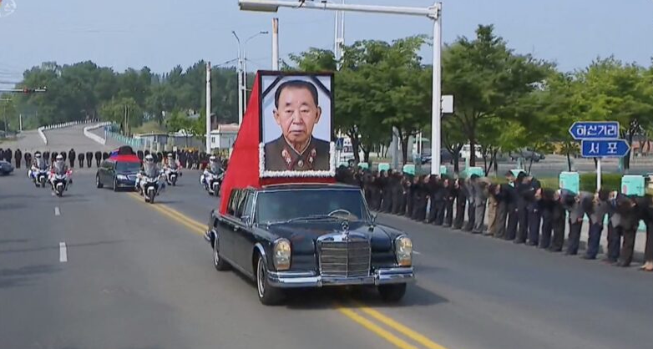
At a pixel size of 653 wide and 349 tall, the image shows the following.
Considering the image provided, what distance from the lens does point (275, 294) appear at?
463 inches

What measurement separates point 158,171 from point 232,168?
15.4 metres

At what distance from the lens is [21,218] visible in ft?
88.5

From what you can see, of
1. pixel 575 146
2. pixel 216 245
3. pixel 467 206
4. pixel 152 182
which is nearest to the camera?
pixel 216 245

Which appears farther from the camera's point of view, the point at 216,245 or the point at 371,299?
the point at 216,245

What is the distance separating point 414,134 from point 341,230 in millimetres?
37122

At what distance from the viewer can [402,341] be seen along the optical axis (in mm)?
9691

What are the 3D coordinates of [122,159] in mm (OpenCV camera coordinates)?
(-9208, -697, 42984)

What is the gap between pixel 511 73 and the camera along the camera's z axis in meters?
35.1

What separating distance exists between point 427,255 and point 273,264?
6837mm

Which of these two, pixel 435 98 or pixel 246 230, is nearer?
pixel 246 230

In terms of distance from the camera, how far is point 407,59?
43550 millimetres

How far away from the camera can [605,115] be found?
41333 mm

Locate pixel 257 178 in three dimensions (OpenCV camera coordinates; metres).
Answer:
(-1.25, 0.07, 17.34)

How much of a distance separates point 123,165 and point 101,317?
31.0m

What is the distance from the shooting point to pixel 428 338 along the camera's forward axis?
32.3ft

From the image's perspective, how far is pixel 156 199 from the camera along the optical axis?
35086mm

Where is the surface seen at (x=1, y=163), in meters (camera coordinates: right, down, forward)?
(-20.05, -0.70, 58.70)

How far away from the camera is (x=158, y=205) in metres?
31.4

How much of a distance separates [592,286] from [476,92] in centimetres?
2103

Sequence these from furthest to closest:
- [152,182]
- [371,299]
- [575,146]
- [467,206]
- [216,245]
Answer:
[575,146]
[152,182]
[467,206]
[216,245]
[371,299]

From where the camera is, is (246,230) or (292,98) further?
(292,98)

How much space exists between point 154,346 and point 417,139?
63031 mm
